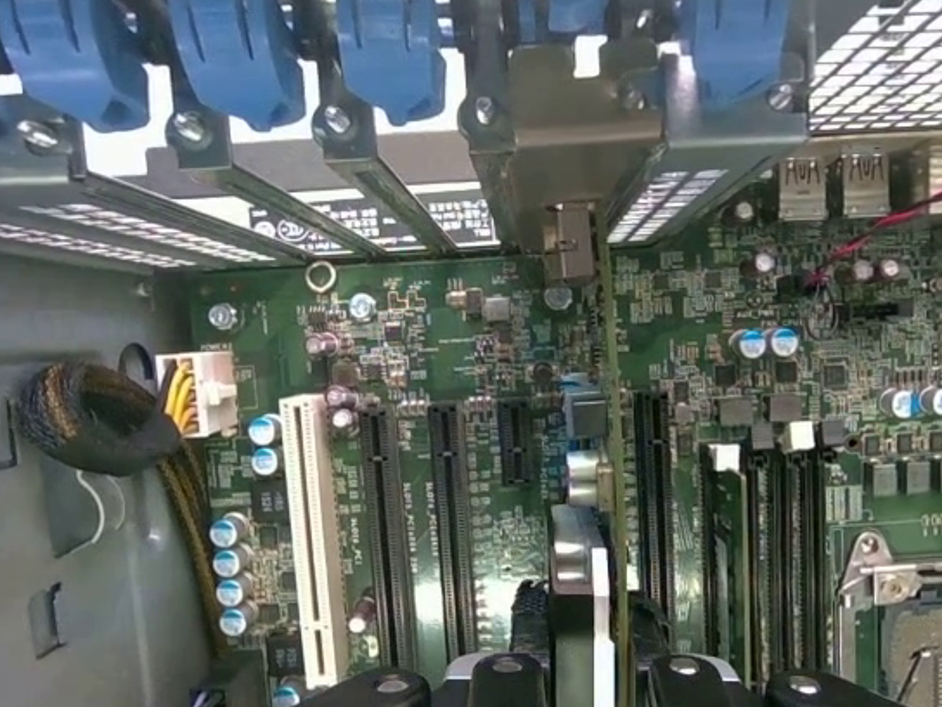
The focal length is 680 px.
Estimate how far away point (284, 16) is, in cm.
8.3
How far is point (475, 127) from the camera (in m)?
0.094
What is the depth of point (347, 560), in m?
0.209
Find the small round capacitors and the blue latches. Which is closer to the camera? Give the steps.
Small round capacitors: at (787, 342), depth ~ 19.9 cm
Blue latches: at (238, 49), depth ~ 7.9 cm
Comparison: 7.9 < 19.9
Answer: blue latches
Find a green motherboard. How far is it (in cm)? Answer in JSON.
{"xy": [482, 326], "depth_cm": 20.4}
